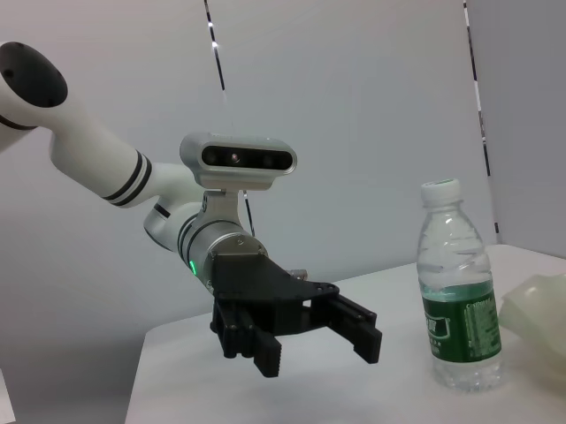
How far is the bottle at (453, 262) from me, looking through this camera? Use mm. 440 mm or so.
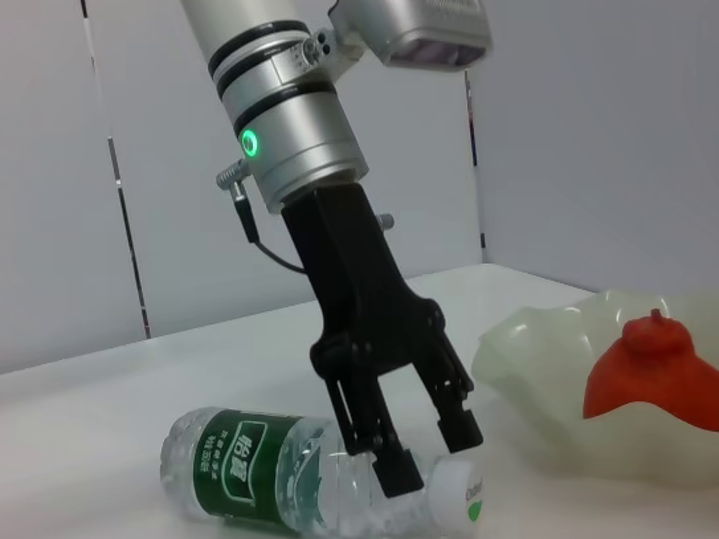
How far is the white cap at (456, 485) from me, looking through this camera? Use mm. 384 mm or so.
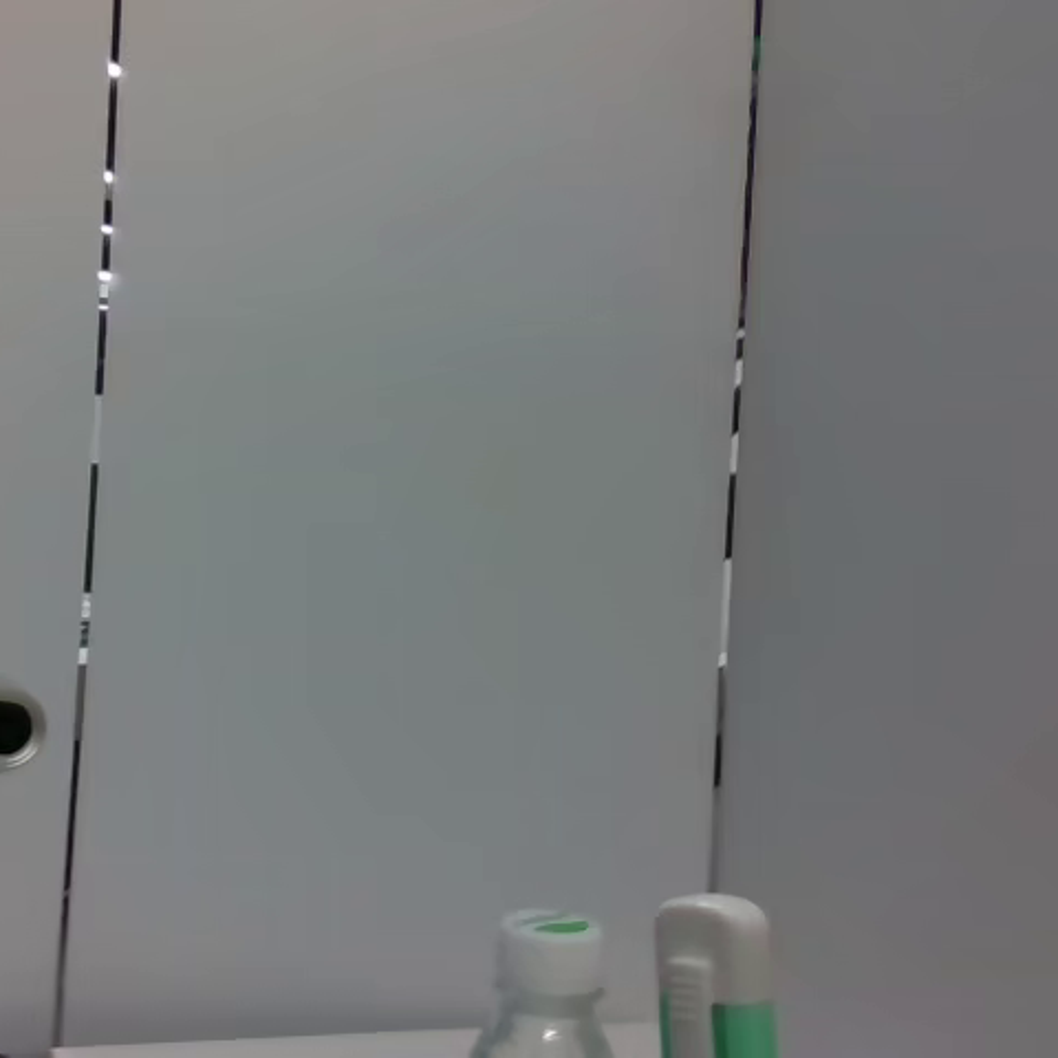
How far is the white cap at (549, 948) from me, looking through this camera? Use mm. 388 mm or so.
